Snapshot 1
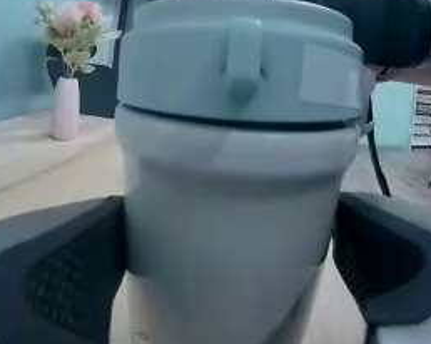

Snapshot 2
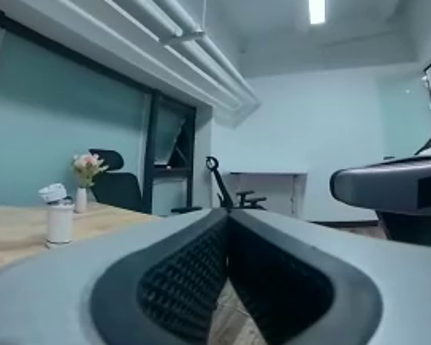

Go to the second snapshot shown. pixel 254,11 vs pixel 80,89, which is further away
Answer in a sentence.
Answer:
Pixel 254,11 is the more distant one.
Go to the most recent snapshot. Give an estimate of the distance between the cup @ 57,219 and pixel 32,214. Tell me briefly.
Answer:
Around 18.2 in.
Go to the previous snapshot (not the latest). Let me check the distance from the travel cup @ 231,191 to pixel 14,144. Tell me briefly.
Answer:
About 20.2 in apart.
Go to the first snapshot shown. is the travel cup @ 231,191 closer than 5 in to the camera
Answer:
Yes.
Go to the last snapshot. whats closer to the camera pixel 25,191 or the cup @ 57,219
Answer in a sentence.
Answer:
The cup @ 57,219 is closer.
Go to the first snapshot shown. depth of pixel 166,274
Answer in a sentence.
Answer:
It's about 3.1 in away.
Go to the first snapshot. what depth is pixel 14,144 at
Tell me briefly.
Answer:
Depth: 16.0 in.
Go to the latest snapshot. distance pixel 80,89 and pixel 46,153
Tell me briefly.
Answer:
22.3 in
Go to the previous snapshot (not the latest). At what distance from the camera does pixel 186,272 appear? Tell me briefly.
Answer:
2.9 in from the camera.
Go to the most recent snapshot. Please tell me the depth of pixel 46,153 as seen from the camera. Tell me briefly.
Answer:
Somewhere near 60.3 in.
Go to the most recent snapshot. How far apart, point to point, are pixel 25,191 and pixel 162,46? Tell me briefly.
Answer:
Approximately 62.1 in.
